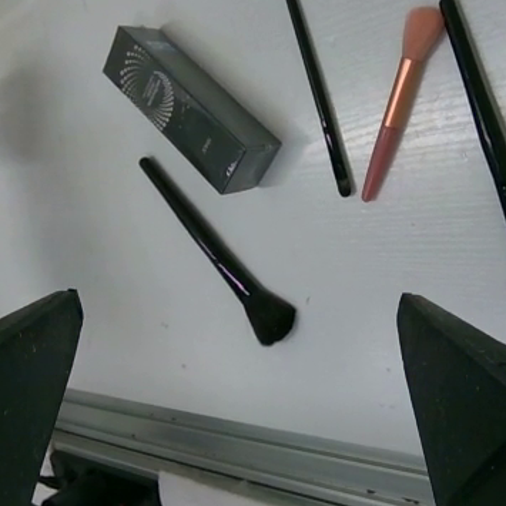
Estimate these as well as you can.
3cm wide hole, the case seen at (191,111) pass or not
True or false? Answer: false
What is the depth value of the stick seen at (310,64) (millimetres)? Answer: 357mm
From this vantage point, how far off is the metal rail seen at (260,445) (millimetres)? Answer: 471mm
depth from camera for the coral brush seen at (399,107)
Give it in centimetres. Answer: 32.5cm
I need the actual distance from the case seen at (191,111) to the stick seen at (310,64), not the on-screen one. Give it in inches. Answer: 3.4in
